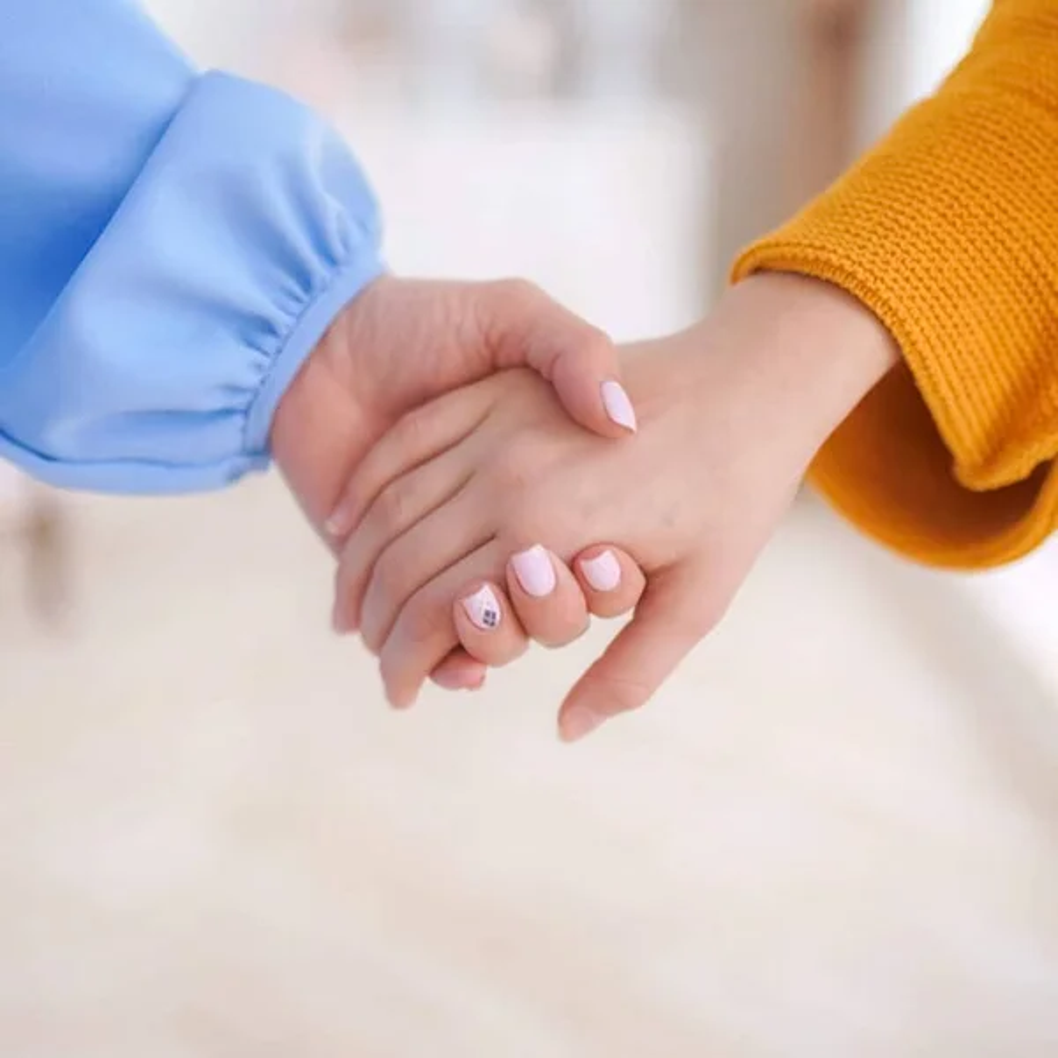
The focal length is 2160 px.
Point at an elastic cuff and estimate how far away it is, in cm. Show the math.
Pixel: (304, 346)
Opposite edges: (244, 448), (364, 254)
Size in the image = sqrt((364 - 244)^2 + (448 - 254)^2) = 228 px
Real size ≈ 7.0 cm
Distance from the camera = focal length * real size / size in the image = 2160 * 7.0 / 228 = 66.3 cm
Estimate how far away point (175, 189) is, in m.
0.623
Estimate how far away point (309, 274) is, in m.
0.657
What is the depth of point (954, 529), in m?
0.672
